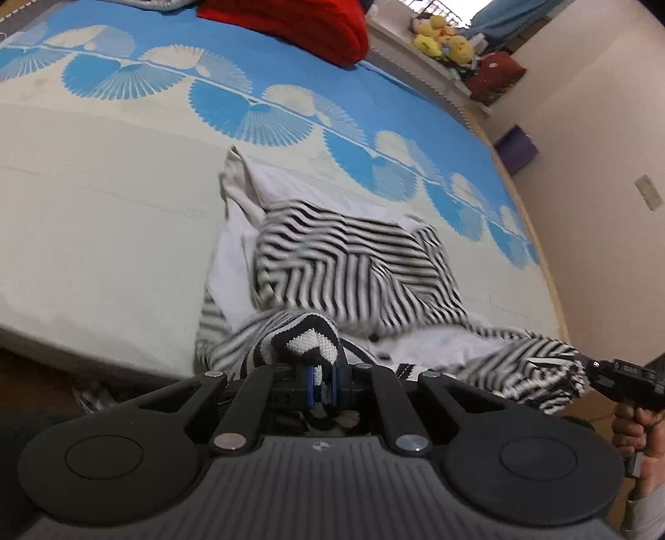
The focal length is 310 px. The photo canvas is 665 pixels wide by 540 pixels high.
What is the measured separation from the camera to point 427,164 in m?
0.80

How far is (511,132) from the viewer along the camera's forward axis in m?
1.31

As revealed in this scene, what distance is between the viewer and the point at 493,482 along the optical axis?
0.138 ft

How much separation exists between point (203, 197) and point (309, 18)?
729 millimetres

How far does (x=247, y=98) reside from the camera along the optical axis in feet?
1.73

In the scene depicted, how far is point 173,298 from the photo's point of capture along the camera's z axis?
31.2cm

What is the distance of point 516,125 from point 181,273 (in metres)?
1.73

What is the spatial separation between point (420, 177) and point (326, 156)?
0.30 m

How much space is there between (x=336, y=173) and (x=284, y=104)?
0.20 metres

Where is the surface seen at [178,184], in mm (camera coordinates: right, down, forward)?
(-201, -126, 371)

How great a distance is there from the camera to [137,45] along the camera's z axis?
433mm

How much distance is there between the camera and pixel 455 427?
0.06 metres

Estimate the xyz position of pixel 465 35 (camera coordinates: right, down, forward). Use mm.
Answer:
(901, -1568, 1383)

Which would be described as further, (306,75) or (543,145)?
(543,145)

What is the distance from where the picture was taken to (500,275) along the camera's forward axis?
0.76 m

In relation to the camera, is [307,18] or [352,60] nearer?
[307,18]

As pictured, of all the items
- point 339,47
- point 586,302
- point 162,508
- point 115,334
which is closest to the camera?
point 162,508
